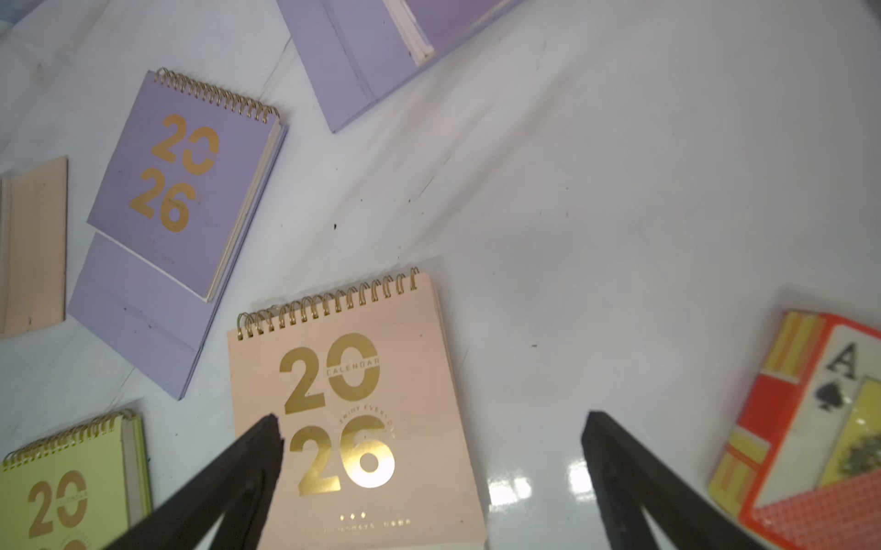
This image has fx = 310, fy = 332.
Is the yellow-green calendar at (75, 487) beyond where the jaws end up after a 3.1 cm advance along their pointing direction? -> yes
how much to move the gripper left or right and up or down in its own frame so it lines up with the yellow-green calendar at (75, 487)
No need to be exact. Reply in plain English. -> The alignment correction needed for the yellow-green calendar at (75, 487) in the tool frame is 26 cm left and 15 cm down.
